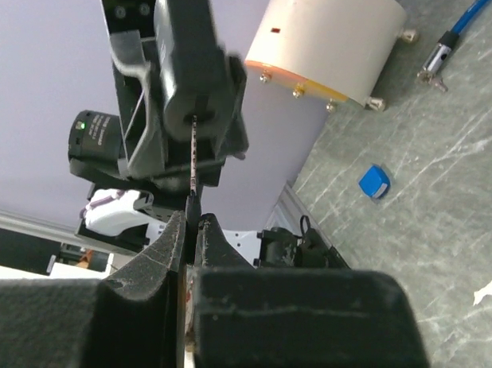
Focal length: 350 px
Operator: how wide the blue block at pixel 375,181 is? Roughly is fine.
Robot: Roughly 0.05 meters.
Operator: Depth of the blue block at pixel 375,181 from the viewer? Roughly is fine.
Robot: Roughly 0.57 meters.
